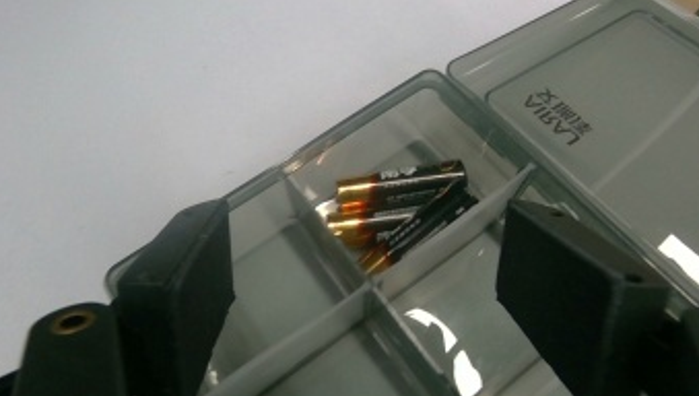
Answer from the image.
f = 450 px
**Which object has the greater depth, the surface at (x=611, y=102) or the surface at (x=555, y=192)?**
The surface at (x=611, y=102).

**How far does the camera sit from the surface at (x=269, y=225)? Report lengths in inches. Roughly is fine.**
7 inches.

**Checking: how far is the surface at (x=365, y=322) from my camera right now? Report lengths in inches. Roughly is fine.**
6 inches.

**What's the camera's distance to the surface at (x=240, y=225)? Report lengths in inches. Roughly is fine.**
6 inches.

